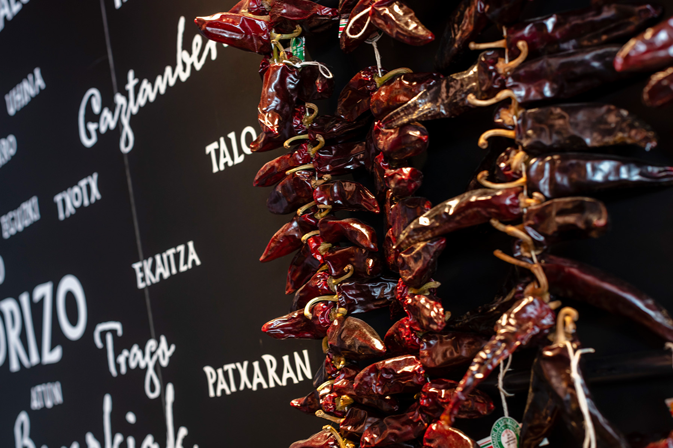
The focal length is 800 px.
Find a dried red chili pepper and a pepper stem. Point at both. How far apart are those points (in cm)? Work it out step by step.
Dried red chili pepper: pixel (462, 214), depth: about 58.6 cm
Pepper stem: pixel (499, 185), depth: about 57.1 cm
Gap across the image: about 3.1 cm
Depth gap = 58.6 - 57.1 = 1.5 cm
Total distance = sqrt(gap across the image^2 + depth gap^2) = sqrt(3.1^2 + 1.5^2) = 3.4 cm
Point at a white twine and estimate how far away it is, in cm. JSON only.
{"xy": [502, 387], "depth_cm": 61.6}
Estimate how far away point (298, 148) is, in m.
0.774
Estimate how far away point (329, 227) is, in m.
0.727
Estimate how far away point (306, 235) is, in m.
0.760
